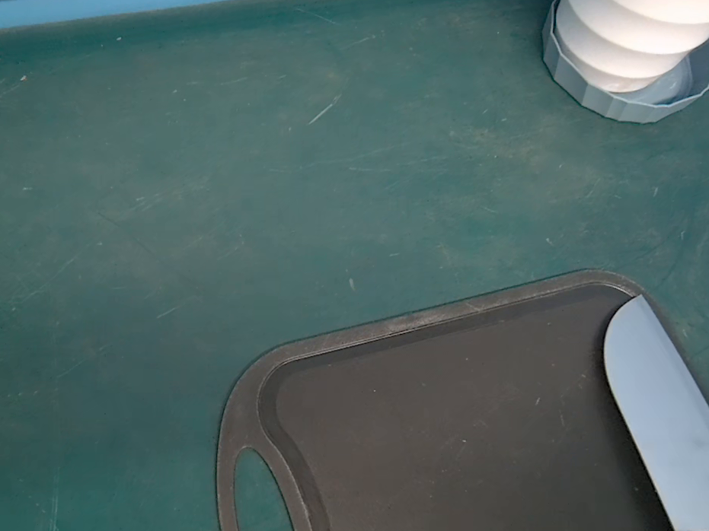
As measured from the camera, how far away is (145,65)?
0.381 metres

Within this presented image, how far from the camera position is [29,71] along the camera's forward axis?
35.8cm

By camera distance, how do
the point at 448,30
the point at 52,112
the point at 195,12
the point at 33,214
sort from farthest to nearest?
1. the point at 448,30
2. the point at 195,12
3. the point at 52,112
4. the point at 33,214

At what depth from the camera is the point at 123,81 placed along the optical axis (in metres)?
0.371

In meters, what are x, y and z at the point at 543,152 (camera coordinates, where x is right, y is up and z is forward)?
(0.131, 0.073, 0.416)

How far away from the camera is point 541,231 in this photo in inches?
15.14

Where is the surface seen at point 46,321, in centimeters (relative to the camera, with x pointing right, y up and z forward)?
(-18.8, -3.1, 28.2)

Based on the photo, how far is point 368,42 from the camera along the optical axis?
432 millimetres

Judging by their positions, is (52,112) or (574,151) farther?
(574,151)

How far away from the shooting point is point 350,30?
0.434 m

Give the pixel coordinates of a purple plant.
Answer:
(655, 0)

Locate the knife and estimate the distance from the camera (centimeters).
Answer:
(678, 427), 33.5 centimeters

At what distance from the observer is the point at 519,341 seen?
0.343 meters

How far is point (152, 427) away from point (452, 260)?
21.7 centimetres

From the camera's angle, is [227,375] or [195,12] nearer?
[227,375]

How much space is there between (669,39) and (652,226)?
0.114 metres

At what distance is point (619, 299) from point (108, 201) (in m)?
0.343

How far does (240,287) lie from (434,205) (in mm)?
147

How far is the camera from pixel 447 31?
45.3 centimetres
